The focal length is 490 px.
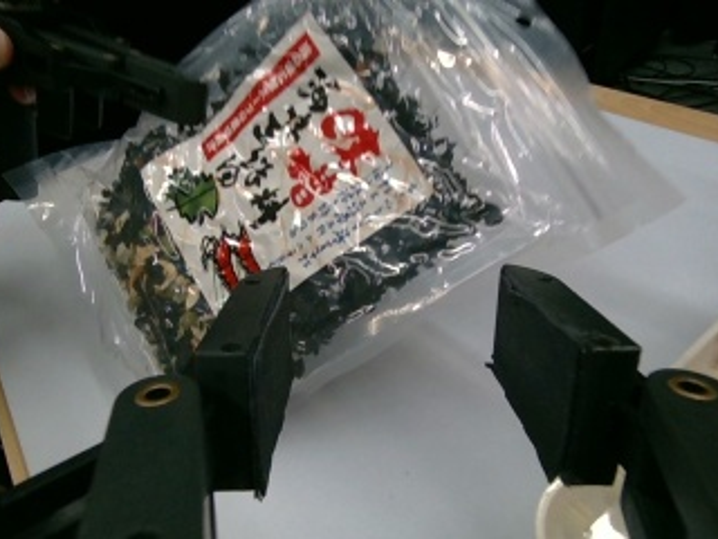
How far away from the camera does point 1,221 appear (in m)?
0.47

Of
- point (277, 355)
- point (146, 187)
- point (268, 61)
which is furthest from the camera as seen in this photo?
point (146, 187)

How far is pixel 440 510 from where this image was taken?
22.1 cm

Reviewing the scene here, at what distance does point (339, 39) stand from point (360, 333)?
0.452 ft

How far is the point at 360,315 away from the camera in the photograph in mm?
223

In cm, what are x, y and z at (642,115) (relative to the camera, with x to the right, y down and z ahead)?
(25.5, -13.8, 43.8)

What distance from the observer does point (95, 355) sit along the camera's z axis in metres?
0.33

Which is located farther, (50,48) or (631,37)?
(631,37)

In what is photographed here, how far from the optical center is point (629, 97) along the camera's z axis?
0.47 metres

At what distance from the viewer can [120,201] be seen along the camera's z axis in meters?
0.27

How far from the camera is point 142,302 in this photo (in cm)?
26.6

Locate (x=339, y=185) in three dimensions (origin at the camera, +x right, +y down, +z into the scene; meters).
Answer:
(-0.009, -0.039, 0.226)

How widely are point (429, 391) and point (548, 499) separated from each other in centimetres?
10.1

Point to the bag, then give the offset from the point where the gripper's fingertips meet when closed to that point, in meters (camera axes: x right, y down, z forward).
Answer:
[328, 178], offset (-0.022, -0.049, 0.115)

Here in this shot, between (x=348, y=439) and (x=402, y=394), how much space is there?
1.48 inches

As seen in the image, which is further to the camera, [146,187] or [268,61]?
[146,187]

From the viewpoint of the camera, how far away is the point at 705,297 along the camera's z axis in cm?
28.0

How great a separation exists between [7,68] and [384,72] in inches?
7.06
